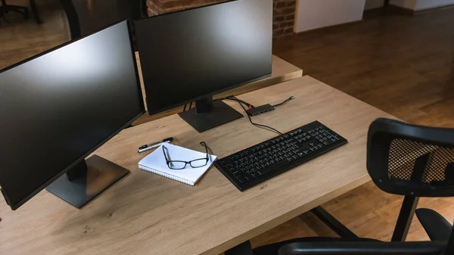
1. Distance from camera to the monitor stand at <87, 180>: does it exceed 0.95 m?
yes
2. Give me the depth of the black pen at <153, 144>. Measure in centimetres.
205.3
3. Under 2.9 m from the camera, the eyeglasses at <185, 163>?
yes
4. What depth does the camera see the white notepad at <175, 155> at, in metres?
1.981
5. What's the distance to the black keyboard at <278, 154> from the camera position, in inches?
77.5
